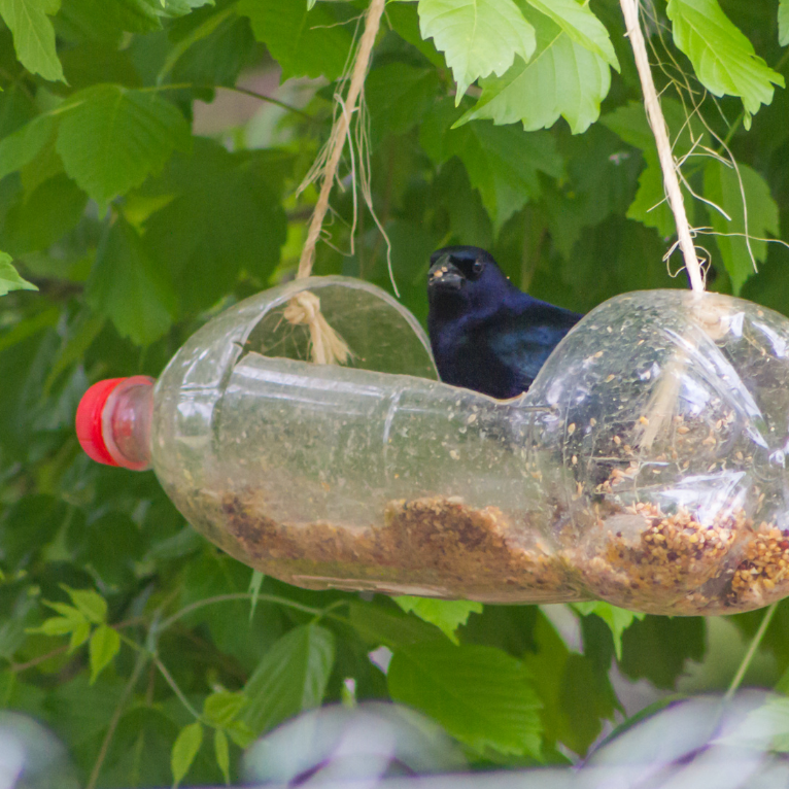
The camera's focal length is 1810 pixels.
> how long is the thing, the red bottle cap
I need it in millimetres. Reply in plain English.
At its longest, the red bottle cap measures roughly 33 mm.
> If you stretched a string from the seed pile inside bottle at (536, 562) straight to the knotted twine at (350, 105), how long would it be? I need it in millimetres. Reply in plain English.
The 3D distance between the seed pile inside bottle at (536, 562) and the knotted twine at (350, 105) comes to 195 mm.
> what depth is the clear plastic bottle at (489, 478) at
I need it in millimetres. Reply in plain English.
From the viewpoint of this photo, the clear plastic bottle at (489, 478) is 675 mm away.
